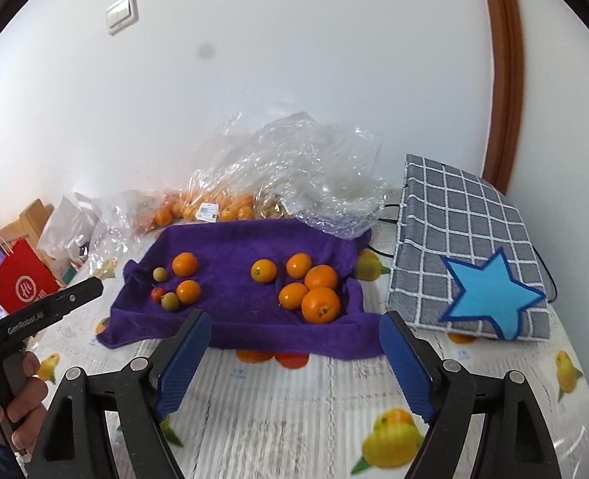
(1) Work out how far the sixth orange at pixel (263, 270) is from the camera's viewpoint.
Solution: About 327 mm.
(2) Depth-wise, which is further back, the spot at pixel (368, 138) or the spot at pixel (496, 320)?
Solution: The spot at pixel (368, 138).
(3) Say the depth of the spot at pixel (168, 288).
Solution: About 350 mm.
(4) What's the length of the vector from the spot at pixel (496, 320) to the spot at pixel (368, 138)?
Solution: About 283 mm.
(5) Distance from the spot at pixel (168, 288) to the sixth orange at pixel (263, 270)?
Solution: About 160 mm.
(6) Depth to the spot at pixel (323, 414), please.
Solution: About 195 mm.
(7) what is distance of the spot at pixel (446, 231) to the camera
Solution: About 335 mm.
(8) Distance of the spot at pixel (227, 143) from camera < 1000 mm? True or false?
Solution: True.
